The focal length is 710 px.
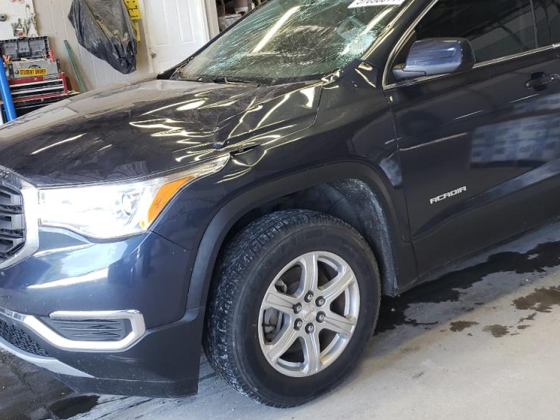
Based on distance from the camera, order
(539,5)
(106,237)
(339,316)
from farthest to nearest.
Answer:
1. (539,5)
2. (339,316)
3. (106,237)

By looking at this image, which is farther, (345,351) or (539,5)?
(539,5)

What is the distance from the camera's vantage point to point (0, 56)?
356 inches

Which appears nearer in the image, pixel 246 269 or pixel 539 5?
pixel 246 269

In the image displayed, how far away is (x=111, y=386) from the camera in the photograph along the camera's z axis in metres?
2.34

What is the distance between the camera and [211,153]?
7.39ft

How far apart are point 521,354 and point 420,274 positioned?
19.7 inches

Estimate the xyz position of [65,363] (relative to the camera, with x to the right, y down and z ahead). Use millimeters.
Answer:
(-669, 478, 2325)

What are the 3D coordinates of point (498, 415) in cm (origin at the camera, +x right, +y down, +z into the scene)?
(74, 69, 238)

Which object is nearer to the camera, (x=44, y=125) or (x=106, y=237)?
(x=106, y=237)

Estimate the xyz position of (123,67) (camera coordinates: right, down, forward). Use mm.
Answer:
(-2139, -1967, 9781)

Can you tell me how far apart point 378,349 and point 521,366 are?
0.57m

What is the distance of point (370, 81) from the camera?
258 cm

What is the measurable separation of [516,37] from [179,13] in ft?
27.0

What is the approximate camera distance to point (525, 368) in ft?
8.66

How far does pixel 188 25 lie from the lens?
10.6 meters

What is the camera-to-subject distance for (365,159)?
8.20 feet

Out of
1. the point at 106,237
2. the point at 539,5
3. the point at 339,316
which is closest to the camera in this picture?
the point at 106,237

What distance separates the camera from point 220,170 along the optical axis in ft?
7.33

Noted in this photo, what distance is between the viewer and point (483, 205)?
2.89m

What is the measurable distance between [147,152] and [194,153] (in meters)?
0.15

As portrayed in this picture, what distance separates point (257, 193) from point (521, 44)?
148 centimetres

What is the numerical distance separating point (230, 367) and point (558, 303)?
160 cm
